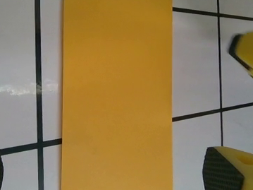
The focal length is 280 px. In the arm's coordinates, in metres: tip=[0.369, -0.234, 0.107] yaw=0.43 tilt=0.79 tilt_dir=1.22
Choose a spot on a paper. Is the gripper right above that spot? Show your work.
Paper: at (116, 105)
Spot straight below the gripper: (12, 121)
Offset right in the image ≈ 0.079 m
Offset up in the image ≈ 0.005 m
Image right, in the arm's axes = (cos(yaw), sin(yaw)) = (cos(0.43), sin(0.43)) = (0.909, 0.417)
Image up, in the arm's axes = (-sin(yaw), cos(yaw)) = (-0.417, 0.909)
Move = offset right * image right + offset up * image up = 0.079 * (0.909, 0.417) + 0.005 * (-0.417, 0.909) = (0.070, 0.037) m
Target = tip + move = (0.369, -0.234) + (0.070, 0.037) = (0.439, -0.197) m
Length of the move = sqrt(0.070^2 + 0.037^2) = 0.079 m
Lined up (within 0.02 m)? 0.079 >= 0.02, so no
